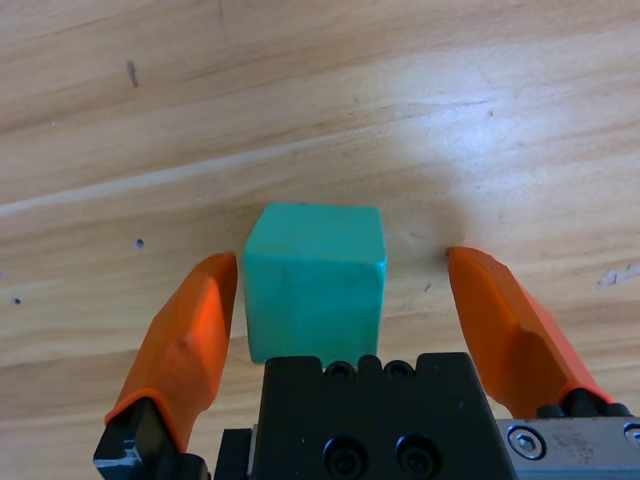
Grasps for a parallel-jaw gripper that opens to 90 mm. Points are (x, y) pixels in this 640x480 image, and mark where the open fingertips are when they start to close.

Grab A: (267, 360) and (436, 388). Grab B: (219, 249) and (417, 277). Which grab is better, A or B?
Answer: B

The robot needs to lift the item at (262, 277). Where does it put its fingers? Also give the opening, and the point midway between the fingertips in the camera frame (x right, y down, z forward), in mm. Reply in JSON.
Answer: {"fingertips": [[229, 251], [406, 277]], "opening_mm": 64, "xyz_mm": [0, 8, 141]}

